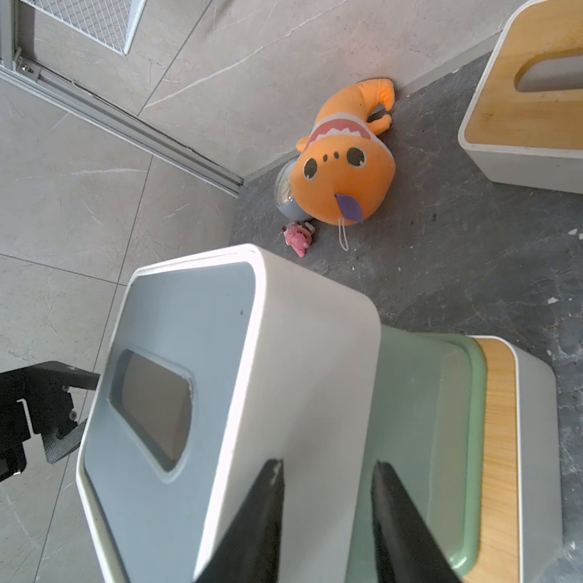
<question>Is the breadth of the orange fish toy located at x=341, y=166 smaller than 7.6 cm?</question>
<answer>no</answer>
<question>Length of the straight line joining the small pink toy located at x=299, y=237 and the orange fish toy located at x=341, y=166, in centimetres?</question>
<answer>15.4 cm</answer>
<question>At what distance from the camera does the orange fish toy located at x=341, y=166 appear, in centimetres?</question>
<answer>36.3 cm</answer>
